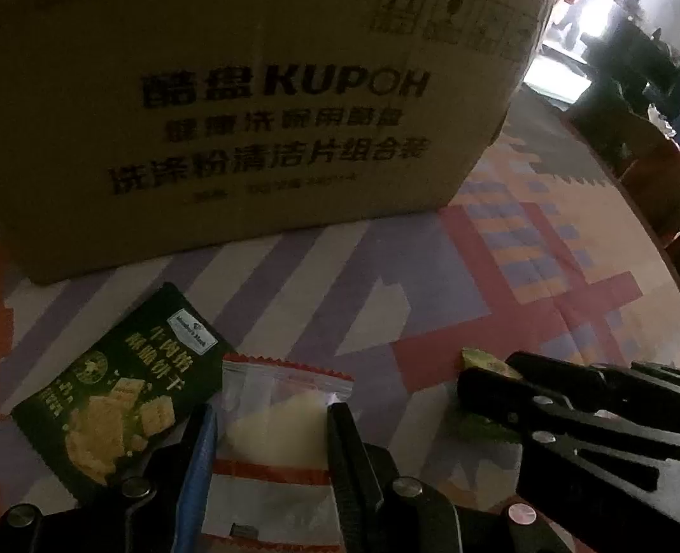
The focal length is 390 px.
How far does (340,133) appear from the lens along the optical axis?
0.146 metres

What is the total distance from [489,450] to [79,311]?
19.4cm

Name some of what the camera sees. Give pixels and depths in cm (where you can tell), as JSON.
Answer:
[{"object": "patterned tablecloth", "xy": [498, 264], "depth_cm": 22.3}, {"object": "dark green cracker packet", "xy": [122, 399], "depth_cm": 11.8}, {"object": "big brown cardboard box", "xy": [211, 73], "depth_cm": 10.2}, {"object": "clear packet", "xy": [275, 431]}]

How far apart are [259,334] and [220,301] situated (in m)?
0.023

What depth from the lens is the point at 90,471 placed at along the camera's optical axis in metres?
0.103

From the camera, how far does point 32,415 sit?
0.352ft

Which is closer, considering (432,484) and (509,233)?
(432,484)

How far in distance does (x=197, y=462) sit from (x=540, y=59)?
9.402 ft

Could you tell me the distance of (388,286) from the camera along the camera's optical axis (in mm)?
191

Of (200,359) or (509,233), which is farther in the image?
(509,233)

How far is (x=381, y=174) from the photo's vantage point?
17.9 centimetres

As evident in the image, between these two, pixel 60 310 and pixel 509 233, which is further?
pixel 509 233

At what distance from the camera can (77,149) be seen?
9.9cm

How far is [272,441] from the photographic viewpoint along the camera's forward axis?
0.109 m

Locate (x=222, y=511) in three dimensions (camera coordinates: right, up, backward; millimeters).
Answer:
(-33, -70, -98)

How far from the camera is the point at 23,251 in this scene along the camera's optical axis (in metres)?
0.119

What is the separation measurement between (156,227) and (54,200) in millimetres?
46

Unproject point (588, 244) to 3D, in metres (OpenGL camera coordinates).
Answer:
(0.204, 0.030, -0.272)
